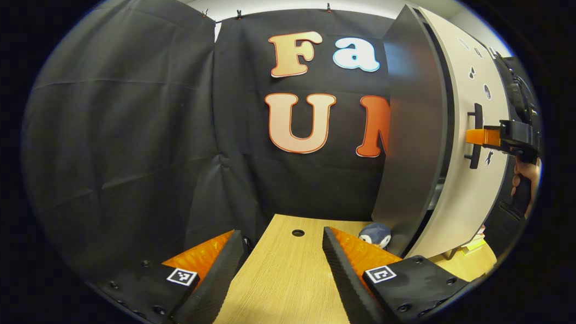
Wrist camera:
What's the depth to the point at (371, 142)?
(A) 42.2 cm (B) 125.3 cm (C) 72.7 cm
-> C
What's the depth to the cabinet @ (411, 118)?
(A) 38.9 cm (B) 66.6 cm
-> A
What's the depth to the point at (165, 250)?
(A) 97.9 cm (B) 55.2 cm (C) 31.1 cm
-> B
